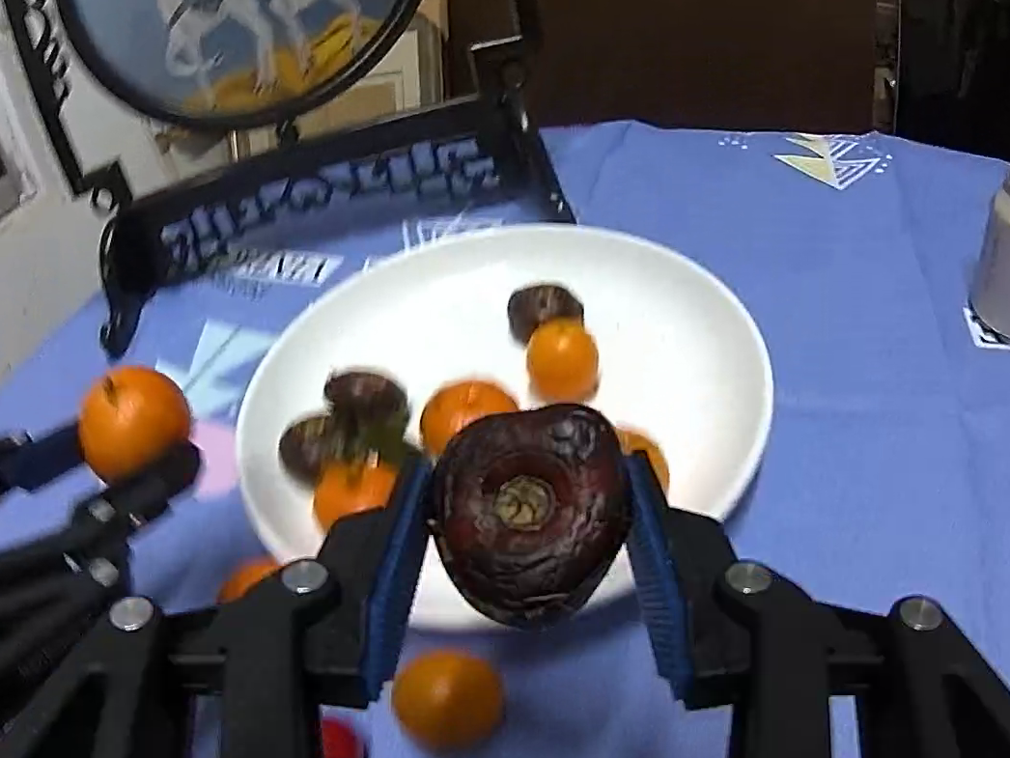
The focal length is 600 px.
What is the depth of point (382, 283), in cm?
35.9
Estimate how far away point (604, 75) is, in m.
1.055
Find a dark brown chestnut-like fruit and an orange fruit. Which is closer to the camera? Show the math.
Dark brown chestnut-like fruit: pixel (531, 504), depth ≈ 10.8 cm
Orange fruit: pixel (451, 696), depth ≈ 15.9 cm
Depths: 10.8 < 15.9
Closer to the camera: dark brown chestnut-like fruit
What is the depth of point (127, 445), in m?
0.159
